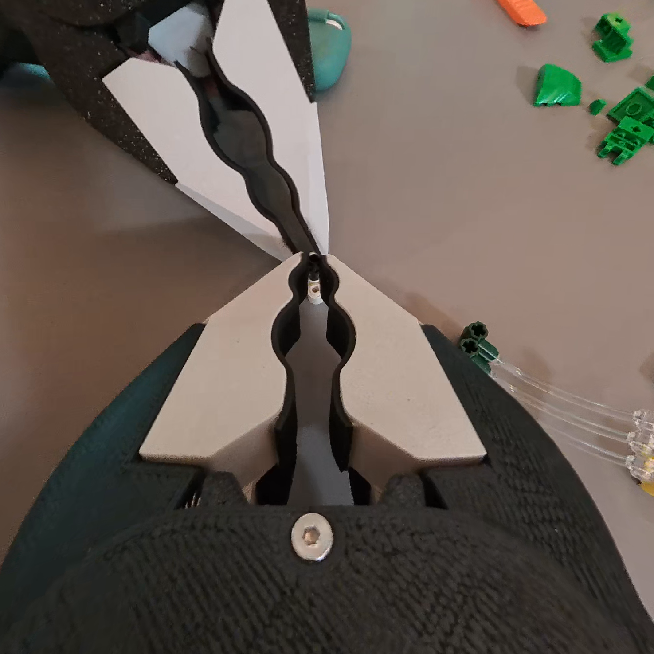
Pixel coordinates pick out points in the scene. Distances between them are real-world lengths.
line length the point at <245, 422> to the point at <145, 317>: 11.6 cm
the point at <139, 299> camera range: 16.5 cm
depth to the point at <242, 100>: 12.6 cm
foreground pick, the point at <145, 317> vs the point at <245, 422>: The point at <245, 422>
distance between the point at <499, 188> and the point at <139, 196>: 19.1 cm
